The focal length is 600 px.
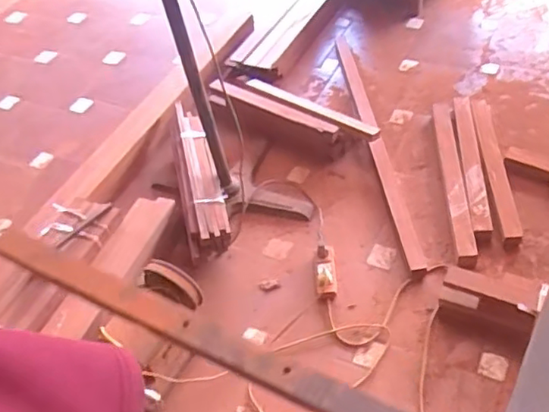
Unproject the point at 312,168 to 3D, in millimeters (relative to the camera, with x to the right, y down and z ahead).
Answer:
(127, -125, 2016)

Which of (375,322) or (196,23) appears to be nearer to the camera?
(375,322)

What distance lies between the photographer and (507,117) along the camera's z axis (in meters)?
2.029

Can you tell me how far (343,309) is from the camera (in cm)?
164.2

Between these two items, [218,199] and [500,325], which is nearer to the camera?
[500,325]

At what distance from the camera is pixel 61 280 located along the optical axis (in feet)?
2.341

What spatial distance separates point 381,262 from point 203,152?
71.8 cm

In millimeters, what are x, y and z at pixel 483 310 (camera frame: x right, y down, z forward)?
(525, 264, 1475)

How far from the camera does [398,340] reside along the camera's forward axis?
5.063ft

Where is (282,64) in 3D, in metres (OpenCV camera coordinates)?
(0.034, -0.557, 2.382)

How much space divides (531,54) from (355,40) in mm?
750

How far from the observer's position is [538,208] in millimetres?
1767

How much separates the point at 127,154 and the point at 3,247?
1352mm

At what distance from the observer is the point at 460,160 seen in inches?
75.61

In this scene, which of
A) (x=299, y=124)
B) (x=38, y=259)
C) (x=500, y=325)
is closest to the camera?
(x=38, y=259)

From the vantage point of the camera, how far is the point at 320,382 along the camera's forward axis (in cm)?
57.6

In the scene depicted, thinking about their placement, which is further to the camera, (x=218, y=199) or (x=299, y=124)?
(x=299, y=124)

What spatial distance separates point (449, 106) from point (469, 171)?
0.337 metres

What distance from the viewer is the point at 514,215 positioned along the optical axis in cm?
173.2

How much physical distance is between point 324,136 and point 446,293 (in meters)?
0.697

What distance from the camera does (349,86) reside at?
90.46 inches

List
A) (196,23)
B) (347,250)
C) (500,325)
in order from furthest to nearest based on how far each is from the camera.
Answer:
(196,23) > (347,250) > (500,325)

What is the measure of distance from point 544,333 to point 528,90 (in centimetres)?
181.1
